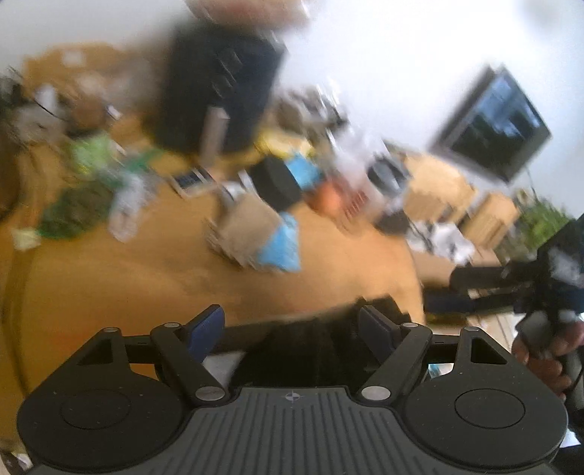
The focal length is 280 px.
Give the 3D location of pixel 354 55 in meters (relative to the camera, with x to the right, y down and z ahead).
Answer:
(0.211, -0.618, 0.793)

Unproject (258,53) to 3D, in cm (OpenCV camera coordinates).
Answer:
(-6.0, -32.7, 42.0)

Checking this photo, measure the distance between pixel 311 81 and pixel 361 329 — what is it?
3.040ft

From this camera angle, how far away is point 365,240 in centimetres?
61.7

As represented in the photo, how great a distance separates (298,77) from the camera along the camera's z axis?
0.830 meters

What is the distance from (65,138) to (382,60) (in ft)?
3.189

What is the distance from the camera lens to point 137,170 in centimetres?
44.8

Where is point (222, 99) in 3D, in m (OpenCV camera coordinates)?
(-0.130, -0.258, 0.468)

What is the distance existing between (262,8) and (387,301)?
458mm

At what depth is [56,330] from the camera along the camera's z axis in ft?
0.884

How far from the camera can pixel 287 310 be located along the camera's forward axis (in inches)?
17.31

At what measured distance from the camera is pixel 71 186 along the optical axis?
1.173 feet

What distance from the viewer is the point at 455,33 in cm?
71.6

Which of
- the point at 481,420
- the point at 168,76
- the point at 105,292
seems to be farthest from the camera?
the point at 168,76

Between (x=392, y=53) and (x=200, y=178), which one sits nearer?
(x=200, y=178)

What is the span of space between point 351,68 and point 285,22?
0.561 metres

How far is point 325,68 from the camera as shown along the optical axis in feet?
2.693

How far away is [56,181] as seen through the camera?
39.5 centimetres

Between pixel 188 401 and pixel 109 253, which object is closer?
pixel 188 401

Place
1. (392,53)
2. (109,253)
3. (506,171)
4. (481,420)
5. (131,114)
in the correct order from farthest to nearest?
(506,171), (392,53), (131,114), (109,253), (481,420)

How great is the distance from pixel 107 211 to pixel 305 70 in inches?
29.47

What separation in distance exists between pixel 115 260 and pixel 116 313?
8.7 cm

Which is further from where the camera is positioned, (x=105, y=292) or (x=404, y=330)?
(x=105, y=292)
